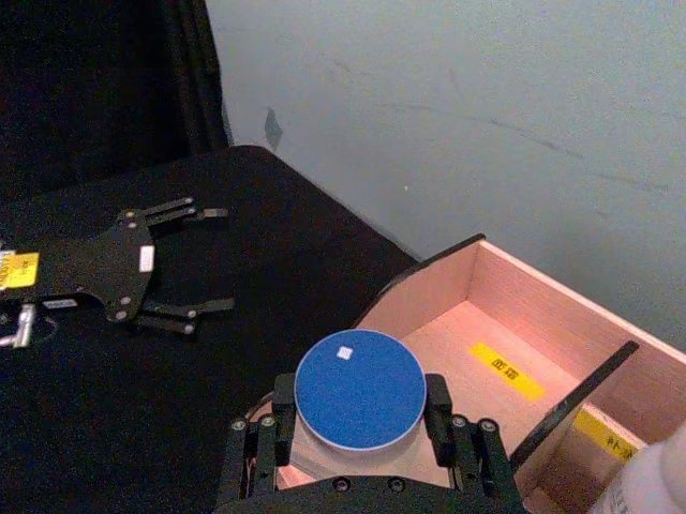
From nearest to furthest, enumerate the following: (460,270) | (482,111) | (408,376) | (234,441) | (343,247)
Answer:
1. (234,441)
2. (408,376)
3. (460,270)
4. (482,111)
5. (343,247)

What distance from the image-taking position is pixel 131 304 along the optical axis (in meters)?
0.264

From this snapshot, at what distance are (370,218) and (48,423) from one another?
0.402 meters

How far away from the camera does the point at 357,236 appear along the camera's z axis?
53.7 cm

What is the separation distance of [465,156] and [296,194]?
0.997 feet

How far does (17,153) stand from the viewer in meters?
0.705

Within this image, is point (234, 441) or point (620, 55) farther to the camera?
point (620, 55)

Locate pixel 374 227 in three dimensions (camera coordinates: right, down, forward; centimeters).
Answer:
(4.5, -3.9, 56.0)

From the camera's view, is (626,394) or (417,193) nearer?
(626,394)

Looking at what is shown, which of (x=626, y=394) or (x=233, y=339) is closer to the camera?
(x=626, y=394)

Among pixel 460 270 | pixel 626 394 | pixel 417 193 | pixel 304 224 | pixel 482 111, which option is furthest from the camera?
pixel 304 224

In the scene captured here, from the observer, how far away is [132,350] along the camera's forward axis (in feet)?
1.301

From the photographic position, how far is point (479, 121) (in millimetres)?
355

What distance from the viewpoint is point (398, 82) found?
42.1 cm

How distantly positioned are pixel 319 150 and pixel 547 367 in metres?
0.440

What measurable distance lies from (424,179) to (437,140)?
0.047 meters

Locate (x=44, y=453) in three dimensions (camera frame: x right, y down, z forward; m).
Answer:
(-0.226, 0.151, 0.320)

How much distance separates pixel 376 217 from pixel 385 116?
5.37 inches

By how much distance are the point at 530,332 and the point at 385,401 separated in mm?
171

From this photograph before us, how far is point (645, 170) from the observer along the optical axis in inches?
10.31

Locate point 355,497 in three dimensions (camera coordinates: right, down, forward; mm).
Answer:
(4, 58, 100)

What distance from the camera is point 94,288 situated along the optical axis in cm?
26.6

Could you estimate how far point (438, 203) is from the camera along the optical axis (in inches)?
17.17
